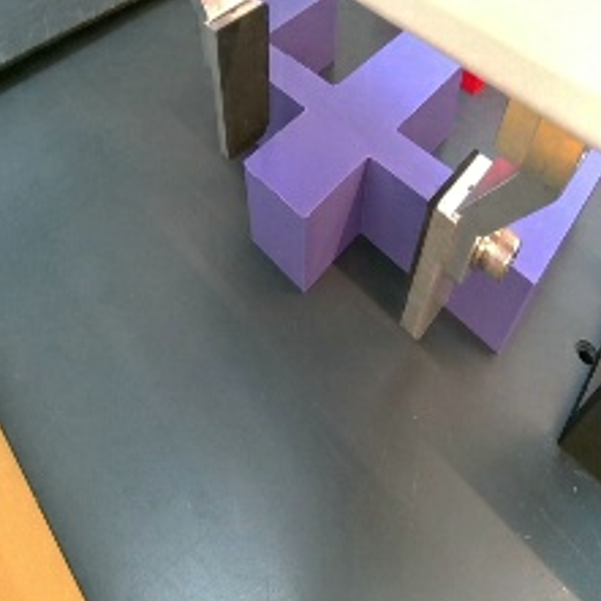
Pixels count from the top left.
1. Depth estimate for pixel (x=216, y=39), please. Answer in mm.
138 mm
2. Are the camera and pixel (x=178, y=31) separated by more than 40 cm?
no
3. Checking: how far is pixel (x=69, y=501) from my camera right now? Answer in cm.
13 cm
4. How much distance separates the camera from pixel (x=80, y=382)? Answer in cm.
14 cm
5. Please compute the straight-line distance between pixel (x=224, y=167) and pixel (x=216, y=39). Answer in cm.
6 cm
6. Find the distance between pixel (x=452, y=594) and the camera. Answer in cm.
11 cm
